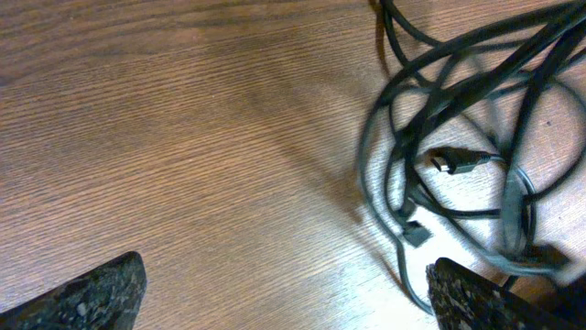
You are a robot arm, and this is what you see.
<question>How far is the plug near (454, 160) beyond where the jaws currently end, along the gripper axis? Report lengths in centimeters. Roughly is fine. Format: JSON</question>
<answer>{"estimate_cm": 14}</answer>
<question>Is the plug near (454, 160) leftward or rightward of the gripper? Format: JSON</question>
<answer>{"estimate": "right"}</answer>
